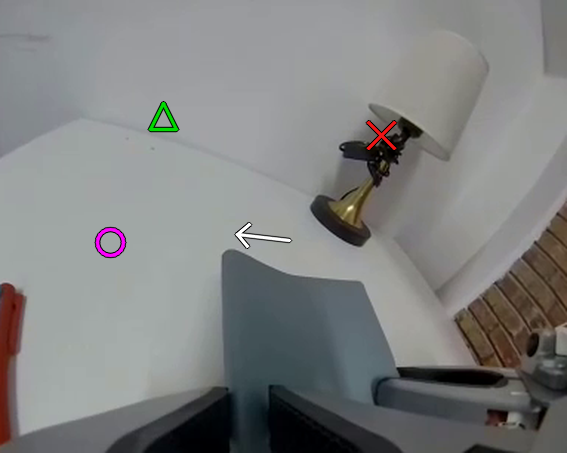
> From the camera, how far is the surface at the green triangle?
In camera coordinates, the surface at the green triangle has a depth of 37.2 centimeters.
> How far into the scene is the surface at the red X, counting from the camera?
From where the picture was taken, the surface at the red X is about 47.2 centimeters away.
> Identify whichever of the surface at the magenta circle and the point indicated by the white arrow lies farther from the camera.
In terms of distance to the camera, between the surface at the magenta circle and the point indicated by the white arrow the larger belongs to the point indicated by the white arrow.
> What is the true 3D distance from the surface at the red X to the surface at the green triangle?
As the crow flies, the surface at the red X to the surface at the green triangle is 43.6 centimeters.
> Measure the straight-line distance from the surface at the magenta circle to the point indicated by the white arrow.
From the surface at the magenta circle to the point indicated by the white arrow it is 13.3 centimeters.
